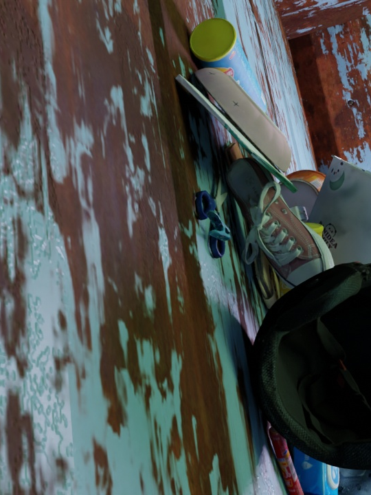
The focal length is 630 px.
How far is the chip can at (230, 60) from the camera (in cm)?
101.6
